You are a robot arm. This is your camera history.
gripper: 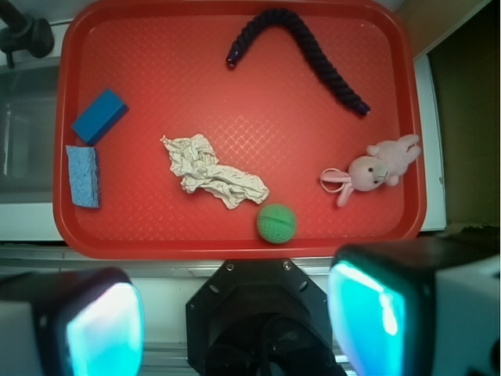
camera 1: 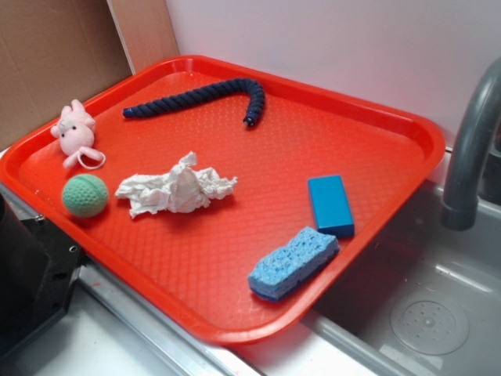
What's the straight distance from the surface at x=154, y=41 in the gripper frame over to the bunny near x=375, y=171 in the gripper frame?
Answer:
0.300 m
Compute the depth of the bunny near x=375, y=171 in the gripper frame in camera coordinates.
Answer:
0.277 m
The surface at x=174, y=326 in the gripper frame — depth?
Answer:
0.292 m
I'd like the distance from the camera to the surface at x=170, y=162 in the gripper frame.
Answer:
0.296 m
